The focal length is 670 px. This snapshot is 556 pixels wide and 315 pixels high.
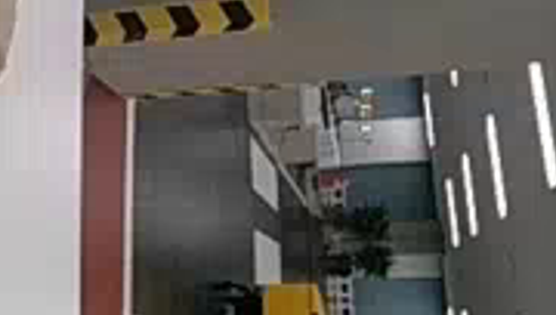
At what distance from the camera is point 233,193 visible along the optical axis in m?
5.900

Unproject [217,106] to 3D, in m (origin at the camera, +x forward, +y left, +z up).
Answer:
(5.481, 0.509, 0.420)

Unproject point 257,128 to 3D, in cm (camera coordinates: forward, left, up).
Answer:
(724.6, 24.3, 32.1)

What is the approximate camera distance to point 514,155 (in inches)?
310.75

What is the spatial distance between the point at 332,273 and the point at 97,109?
11.839 metres

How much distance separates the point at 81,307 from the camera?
2.535 meters

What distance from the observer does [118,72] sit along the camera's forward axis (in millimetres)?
2737

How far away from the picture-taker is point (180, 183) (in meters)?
4.121

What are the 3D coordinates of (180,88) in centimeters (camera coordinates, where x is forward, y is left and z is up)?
(295.9, 44.1, 31.1)

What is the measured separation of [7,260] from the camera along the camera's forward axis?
460 millimetres

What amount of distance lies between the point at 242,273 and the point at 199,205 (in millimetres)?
1676

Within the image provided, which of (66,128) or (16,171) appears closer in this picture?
(16,171)

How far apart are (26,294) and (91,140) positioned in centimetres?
231.4

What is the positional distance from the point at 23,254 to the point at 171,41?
2.035m

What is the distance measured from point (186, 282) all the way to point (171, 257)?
397 millimetres

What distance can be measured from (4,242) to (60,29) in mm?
203

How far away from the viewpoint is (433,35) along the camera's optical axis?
2520mm

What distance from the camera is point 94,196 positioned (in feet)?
8.886

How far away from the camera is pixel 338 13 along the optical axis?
7.469 ft
